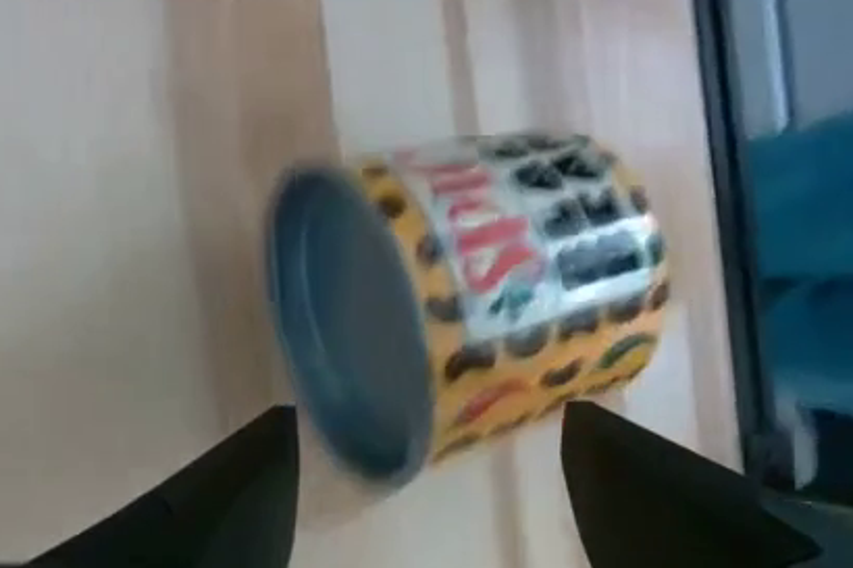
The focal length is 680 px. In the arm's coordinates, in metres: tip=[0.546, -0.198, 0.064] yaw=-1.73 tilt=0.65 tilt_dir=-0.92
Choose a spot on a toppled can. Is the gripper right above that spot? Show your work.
Toppled can: pixel (471, 290)
Going straight down, the gripper lands at: (339, 424)
Gap right in the picture ≈ 0.006 m
Gap up in the picture ≈ 0.023 m
Picture right, in the arm's axes = (cos(yaw), sin(yaw)) = (cos(-1.73), sin(-1.73)) = (-0.159, -0.987)
Picture up, in the arm's axes = (-sin(yaw), cos(yaw)) = (0.987, -0.159)
Move = gap right × picture right + gap up × picture up = 0.006 × (-0.159, -0.987) + 0.023 × (0.987, -0.159) = (0.022, -0.010) m
Target = tip + move = (0.546, -0.198) + (0.022, -0.010) = (0.568, -0.208) m
Length of the move = √(0.022² + (-0.010)²) = 0.024 m
Lined up (within 0.02 m)? 0.024 ≥ 0.02, so no
